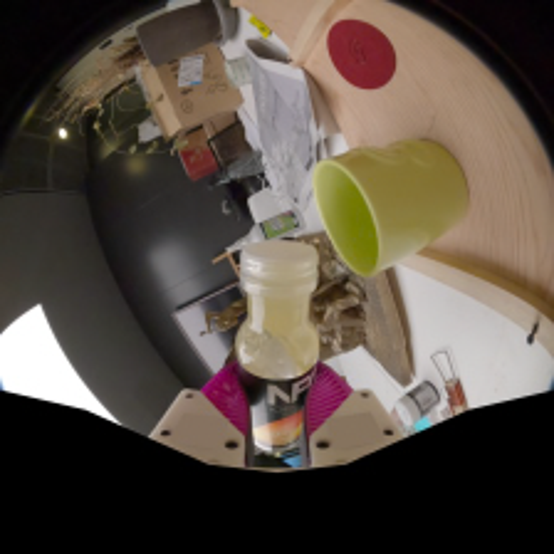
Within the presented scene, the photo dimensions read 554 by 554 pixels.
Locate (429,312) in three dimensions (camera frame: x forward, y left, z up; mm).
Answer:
(206, -178, -44)

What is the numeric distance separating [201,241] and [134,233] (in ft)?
2.864

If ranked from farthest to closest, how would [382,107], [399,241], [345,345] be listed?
1. [345,345]
2. [382,107]
3. [399,241]

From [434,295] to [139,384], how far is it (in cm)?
259.4

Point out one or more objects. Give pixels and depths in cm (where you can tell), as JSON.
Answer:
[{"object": "green cup", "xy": [392, 204], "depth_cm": 8.7}, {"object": "bottle", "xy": [275, 310]}]

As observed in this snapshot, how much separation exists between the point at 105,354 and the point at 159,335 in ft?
3.020

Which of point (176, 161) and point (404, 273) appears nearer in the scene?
point (404, 273)

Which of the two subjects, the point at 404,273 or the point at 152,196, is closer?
the point at 404,273

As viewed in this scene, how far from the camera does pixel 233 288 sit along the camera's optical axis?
2301 mm

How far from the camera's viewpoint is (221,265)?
2.304 m

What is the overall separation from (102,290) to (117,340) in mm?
600

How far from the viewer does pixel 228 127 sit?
52.37 inches

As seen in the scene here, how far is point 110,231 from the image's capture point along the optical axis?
2030 millimetres

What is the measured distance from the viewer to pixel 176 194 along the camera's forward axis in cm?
207.2

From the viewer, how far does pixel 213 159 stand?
1.623 metres

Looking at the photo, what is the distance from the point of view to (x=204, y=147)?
158.2 cm

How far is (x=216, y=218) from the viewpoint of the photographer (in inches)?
86.08

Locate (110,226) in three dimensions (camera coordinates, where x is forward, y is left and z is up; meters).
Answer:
(2.018, 2.100, 0.618)
